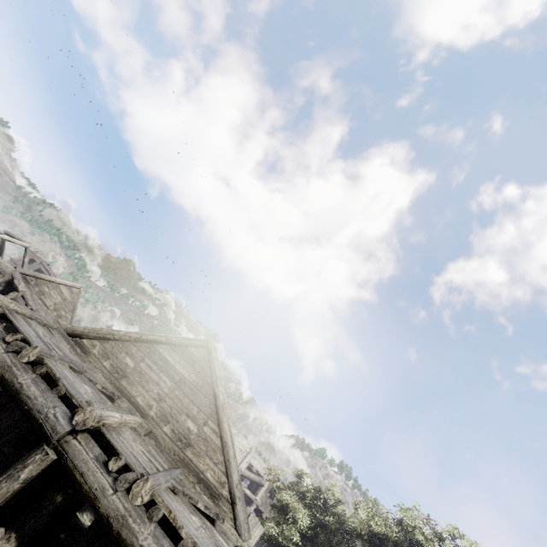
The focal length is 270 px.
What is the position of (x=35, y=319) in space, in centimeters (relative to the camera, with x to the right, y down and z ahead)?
(-721, 138, 828)

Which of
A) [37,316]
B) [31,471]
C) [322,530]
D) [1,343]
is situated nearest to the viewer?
[31,471]

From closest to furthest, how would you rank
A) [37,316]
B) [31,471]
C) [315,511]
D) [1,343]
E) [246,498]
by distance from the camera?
[31,471] → [1,343] → [37,316] → [315,511] → [246,498]

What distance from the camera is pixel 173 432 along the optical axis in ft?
25.8

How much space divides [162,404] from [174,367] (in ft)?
3.86

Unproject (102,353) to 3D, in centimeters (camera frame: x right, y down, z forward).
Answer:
(-572, 267, 912)

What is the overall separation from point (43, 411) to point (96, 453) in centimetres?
139

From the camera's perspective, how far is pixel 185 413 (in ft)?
27.0

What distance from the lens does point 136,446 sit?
6414 mm

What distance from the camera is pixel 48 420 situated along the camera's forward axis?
5469 mm

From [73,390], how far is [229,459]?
14.4 feet

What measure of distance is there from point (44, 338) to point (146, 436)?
13.0 feet

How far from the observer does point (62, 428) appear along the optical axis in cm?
543

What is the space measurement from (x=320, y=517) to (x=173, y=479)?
13585 mm

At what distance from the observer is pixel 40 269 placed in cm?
3938

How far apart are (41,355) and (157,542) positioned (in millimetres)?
4742

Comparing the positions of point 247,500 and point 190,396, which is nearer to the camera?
point 190,396

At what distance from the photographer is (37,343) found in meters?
6.97

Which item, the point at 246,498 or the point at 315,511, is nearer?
the point at 315,511

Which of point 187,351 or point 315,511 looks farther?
point 315,511

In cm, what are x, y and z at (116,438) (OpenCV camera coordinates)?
(-348, 365, 607)

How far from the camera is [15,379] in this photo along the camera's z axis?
19.5ft

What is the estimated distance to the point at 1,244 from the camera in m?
29.7
